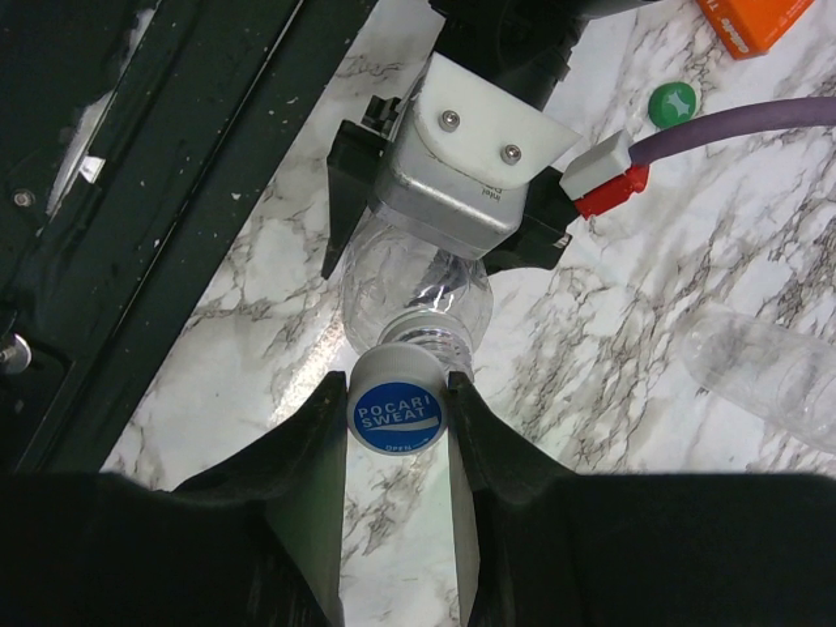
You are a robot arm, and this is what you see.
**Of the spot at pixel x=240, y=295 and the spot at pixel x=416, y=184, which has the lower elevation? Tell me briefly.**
The one that's lower is the spot at pixel x=240, y=295.

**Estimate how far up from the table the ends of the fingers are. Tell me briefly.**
The tool tip's height over the table is 8.4 inches.

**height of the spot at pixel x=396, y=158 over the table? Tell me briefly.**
The spot at pixel x=396, y=158 is 8.2 inches above the table.

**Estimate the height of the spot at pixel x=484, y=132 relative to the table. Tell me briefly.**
Relative to the table, the height of the spot at pixel x=484, y=132 is 8.0 inches.

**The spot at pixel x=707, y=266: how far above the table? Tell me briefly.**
The spot at pixel x=707, y=266 is 0.0 inches above the table.

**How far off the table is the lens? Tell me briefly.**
The lens's height over the table is 13.7 inches.

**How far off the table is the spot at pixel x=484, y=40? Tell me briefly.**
Measured up from the table, the spot at pixel x=484, y=40 is at 5.2 inches.

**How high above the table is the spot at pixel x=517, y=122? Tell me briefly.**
Measured up from the table, the spot at pixel x=517, y=122 is at 7.8 inches.

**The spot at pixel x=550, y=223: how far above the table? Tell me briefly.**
The spot at pixel x=550, y=223 is 8.1 inches above the table.

